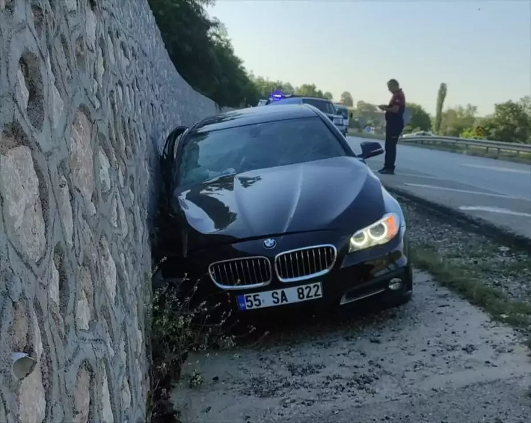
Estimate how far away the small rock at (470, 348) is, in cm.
427.3
